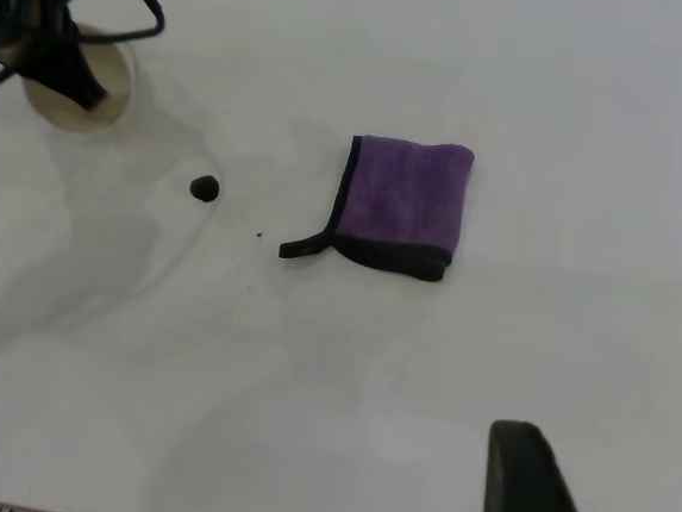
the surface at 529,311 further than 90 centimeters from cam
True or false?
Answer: false
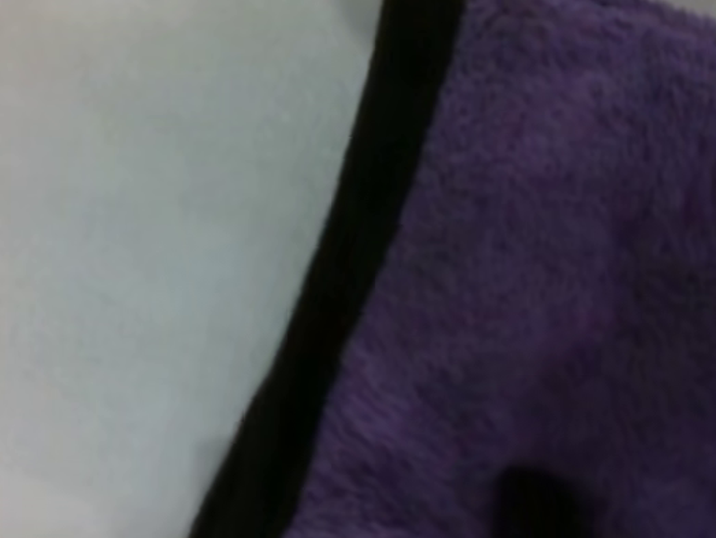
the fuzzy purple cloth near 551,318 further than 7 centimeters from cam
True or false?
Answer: true
